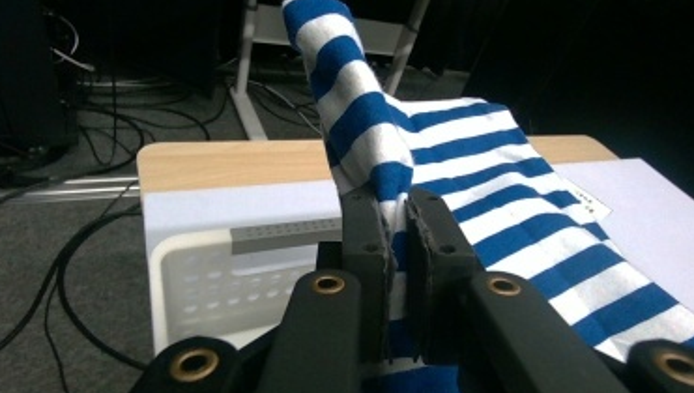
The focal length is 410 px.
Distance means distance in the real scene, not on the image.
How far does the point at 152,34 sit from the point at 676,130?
1.694 meters

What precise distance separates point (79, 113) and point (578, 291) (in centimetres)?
166.2

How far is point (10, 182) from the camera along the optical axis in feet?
3.601

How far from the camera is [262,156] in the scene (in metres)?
0.468

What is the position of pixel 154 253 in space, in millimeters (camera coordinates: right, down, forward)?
(-107, 32, 228)

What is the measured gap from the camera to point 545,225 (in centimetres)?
15.2

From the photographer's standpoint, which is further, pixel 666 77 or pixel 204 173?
pixel 666 77

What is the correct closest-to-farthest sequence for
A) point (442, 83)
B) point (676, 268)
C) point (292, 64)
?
point (676, 268) → point (292, 64) → point (442, 83)

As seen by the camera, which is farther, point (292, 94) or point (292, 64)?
point (292, 64)

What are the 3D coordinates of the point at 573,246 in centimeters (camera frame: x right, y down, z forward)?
(8.1, 1.8, 14.3)

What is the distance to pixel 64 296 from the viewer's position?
94.3 centimetres

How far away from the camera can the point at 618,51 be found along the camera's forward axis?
4.365 feet

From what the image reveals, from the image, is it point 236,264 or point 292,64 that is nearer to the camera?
point 236,264

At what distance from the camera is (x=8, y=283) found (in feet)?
3.062

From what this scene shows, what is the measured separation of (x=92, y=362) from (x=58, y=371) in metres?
0.058

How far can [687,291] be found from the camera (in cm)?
47.0

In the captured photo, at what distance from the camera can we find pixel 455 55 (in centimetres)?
249.0

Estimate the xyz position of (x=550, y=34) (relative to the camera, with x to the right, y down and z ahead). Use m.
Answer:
(0.799, -0.634, 1.564)

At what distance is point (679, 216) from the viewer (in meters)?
0.600

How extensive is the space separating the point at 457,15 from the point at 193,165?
2261mm

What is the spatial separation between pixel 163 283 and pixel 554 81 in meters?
1.723

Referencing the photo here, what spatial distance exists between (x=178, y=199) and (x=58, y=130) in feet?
3.541

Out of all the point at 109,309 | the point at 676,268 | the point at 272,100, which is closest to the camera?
the point at 676,268
